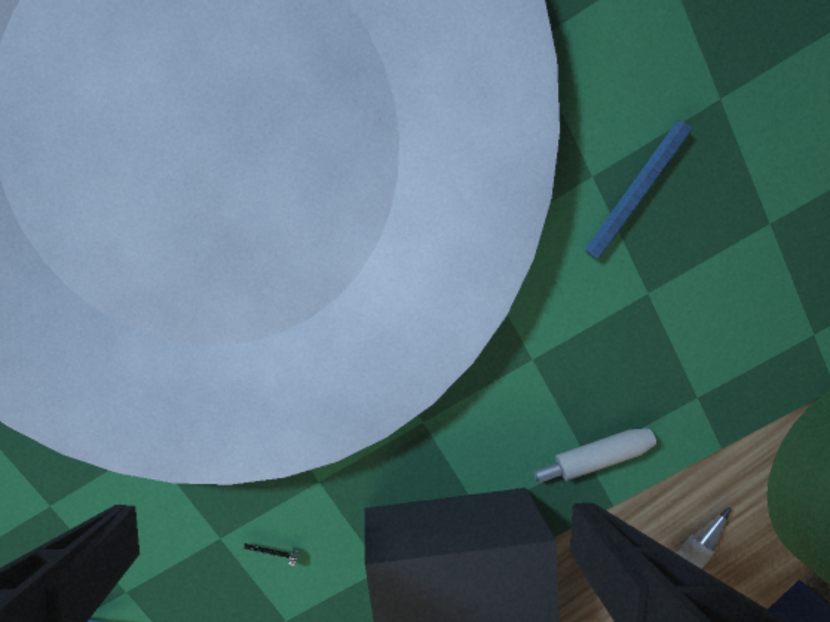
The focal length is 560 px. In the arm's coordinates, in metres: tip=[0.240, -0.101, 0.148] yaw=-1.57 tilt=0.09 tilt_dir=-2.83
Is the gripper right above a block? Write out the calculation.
Block: pixel (461, 572)
Spot straight below the gripper: (356, 419)
Error right in the image ~ 0.037 m
Error up in the image ~ -0.050 m
Image right, in the arm's axes = (cos(yaw), sin(yaw)) = (cos(-1.57), sin(-1.57)) = (0.001, -1.000)
Image up, in the arm's axes = (-sin(yaw), cos(yaw)) = (1.000, 0.001)
Move = error right * image right + error up * image up = 0.037 * (0.001, -1.000) + (-0.050) * (1.000, 0.001) = (-0.050, -0.037) m
Goal = tip + move = (0.240, -0.101) + (-0.050, -0.037) = (0.190, -0.138) m
Distance to move = sqrt((-0.050)**2 + (-0.037)**2) = 0.062 m
Lined up (within 0.02 m)? 0.062 >= 0.02, so no
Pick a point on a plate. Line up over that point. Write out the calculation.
Plate: pixel (219, 215)
Spot straight below the gripper: (356, 419)
Error right in the image ~ -0.047 m
Error up in the image ~ 0.073 m
Image right, in the arm's axes = (cos(yaw), sin(yaw)) = (cos(-1.57), sin(-1.57)) = (0.001, -1.000)
Image up, in the arm's axes = (-sin(yaw), cos(yaw)) = (1.000, 0.001)
Move = error right * image right + error up * image up = -0.047 * (0.001, -1.000) + 0.073 * (1.000, 0.001) = (0.073, 0.047) m
Goal = tip + move = (0.240, -0.101) + (0.073, 0.047) = (0.313, -0.054) m
Distance to move = sqrt(0.073**2 + 0.047**2) = 0.087 m
Lined up already (within 0.02 m)? 0.087 >= 0.02, so no
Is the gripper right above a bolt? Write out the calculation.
Bolt: pixel (275, 552)
Spot straight below the gripper: (356, 419)
Error right in the image ~ -0.034 m
Error up in the image ~ -0.063 m
Image right, in the arm's axes = (cos(yaw), sin(yaw)) = (cos(-1.57), sin(-1.57)) = (0.001, -1.000)
Image up, in the arm's axes = (-sin(yaw), cos(yaw)) = (1.000, 0.001)
Move = error right * image right + error up * image up = -0.034 * (0.001, -1.000) + (-0.063) * (1.000, 0.001) = (-0.063, 0.034) m
Goal = tip + move = (0.240, -0.101) + (-0.063, 0.034) = (0.177, -0.067) m
Distance to move = sqrt((-0.063)**2 + 0.034**2) = 0.072 m
Lined up (within 0.02 m)? 0.072 >= 0.02, so no
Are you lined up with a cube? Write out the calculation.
Cube: pixel (815, 618)
Spot straight below the gripper: (356, 419)
Error right in the image ~ 0.193 m
Error up in the image ~ -0.092 m
Image right, in the arm's axes = (cos(yaw), sin(yaw)) = (cos(-1.57), sin(-1.57)) = (0.001, -1.000)
Image up, in the arm's axes = (-sin(yaw), cos(yaw)) = (1.000, 0.001)
Move = error right * image right + error up * image up = 0.193 * (0.001, -1.000) + (-0.092) * (1.000, 0.001) = (-0.092, -0.193) m
Goal = tip + move = (0.240, -0.101) + (-0.092, -0.193) = (0.148, -0.294) m
Distance to move = sqrt((-0.092)**2 + (-0.193)**2) = 0.214 m
Lined up (within 0.02 m)? 0.214 >= 0.02, so no
